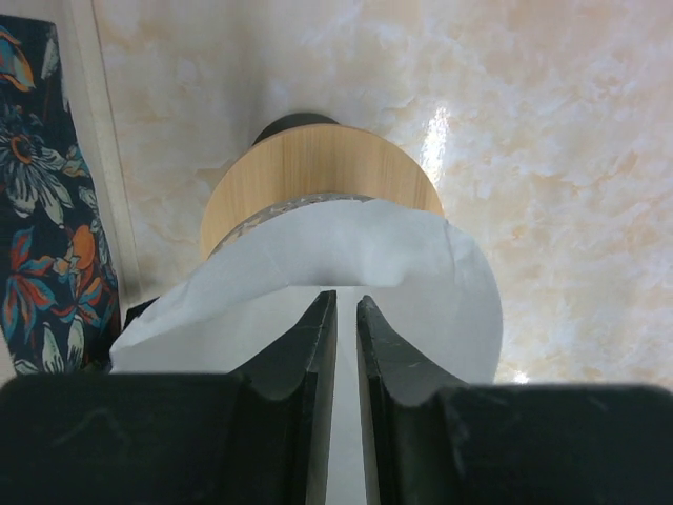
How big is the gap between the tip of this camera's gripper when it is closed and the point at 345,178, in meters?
0.064

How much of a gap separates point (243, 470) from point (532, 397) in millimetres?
29

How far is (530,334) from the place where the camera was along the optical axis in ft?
1.389

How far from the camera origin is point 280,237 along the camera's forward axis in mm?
114

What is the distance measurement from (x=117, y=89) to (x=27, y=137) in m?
0.083

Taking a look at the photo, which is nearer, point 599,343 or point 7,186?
point 7,186

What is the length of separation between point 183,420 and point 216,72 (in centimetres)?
30.3

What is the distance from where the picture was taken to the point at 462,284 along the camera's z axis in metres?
0.135

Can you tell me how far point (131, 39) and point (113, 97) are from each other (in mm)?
41

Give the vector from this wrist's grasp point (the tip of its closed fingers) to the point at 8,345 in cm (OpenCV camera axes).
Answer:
(-15.0, 2.2, 3.2)

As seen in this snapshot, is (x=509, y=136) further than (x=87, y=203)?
Yes

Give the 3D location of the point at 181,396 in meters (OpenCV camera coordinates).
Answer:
(-0.013, 0.012, 0.033)

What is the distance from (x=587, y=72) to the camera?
0.325 meters

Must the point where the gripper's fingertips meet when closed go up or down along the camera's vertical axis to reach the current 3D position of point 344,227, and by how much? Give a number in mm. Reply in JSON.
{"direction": "up", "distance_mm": 27}

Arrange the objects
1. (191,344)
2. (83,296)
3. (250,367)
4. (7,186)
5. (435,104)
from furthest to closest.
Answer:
1. (435,104)
2. (83,296)
3. (7,186)
4. (191,344)
5. (250,367)

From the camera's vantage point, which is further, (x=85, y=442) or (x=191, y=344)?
(x=191, y=344)

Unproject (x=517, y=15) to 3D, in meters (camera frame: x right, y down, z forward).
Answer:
(0.130, -0.176, 0.301)

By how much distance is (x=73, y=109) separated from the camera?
0.879 feet

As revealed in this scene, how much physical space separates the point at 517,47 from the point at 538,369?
1.065 feet

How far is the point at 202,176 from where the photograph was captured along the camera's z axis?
0.316 meters

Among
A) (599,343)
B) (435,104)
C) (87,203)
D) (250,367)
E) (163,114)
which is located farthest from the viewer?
(599,343)

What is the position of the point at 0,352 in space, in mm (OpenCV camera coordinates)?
(-148, 43, 176)

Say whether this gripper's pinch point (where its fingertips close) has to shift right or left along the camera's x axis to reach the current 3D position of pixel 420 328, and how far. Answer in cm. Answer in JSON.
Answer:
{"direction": "right", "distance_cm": 2.7}

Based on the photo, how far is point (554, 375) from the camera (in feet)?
1.483

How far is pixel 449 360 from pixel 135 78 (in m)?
0.280

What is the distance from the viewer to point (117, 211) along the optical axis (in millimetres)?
314

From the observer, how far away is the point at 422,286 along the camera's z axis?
0.144 meters
